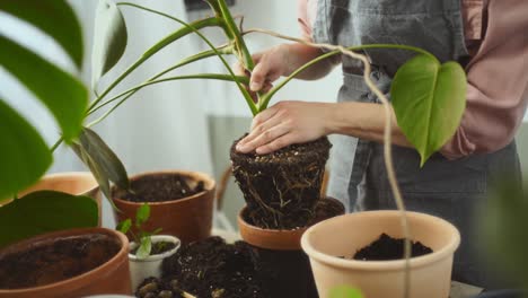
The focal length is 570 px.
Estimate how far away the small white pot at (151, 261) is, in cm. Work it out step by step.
Opposite edges: (133, 241), (133, 293)
Physical size ≈ 7.5 cm
Size in pixels = 293 - 241 = 52 px
Depth = focal length · physical size / size in pixels = 570 · 7.5 / 52 = 82.2 cm
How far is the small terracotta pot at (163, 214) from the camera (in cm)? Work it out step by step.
Opposite edges: (114, 199), (215, 199)
Physical size ≈ 16.5 cm
Size in pixels = 215 - 114 = 101 px
Depth = focal length · physical size / size in pixels = 570 · 16.5 / 101 = 93.1 cm
